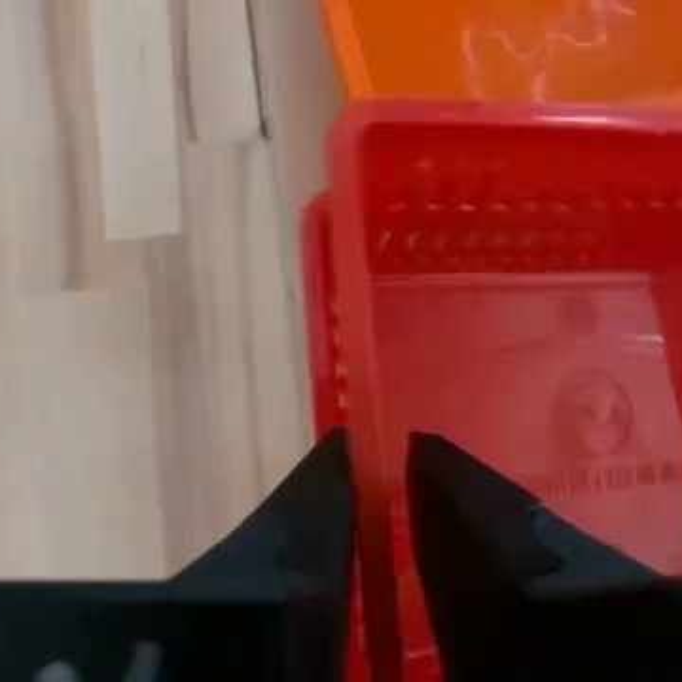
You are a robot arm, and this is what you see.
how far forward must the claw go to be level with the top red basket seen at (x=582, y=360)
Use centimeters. 7.1 centimeters
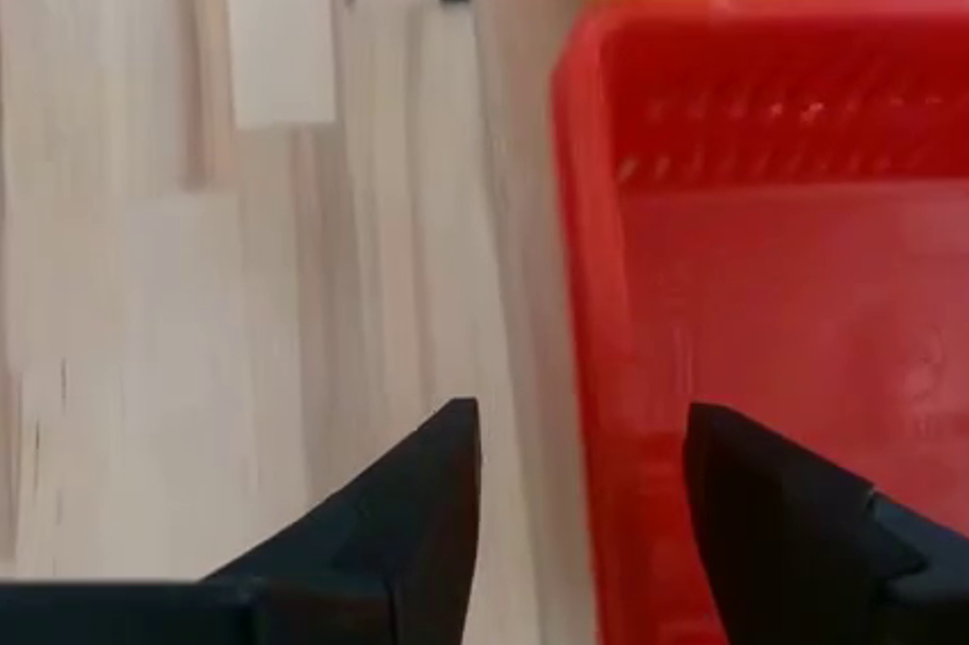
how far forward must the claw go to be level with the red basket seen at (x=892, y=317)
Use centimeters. 6.8 centimeters
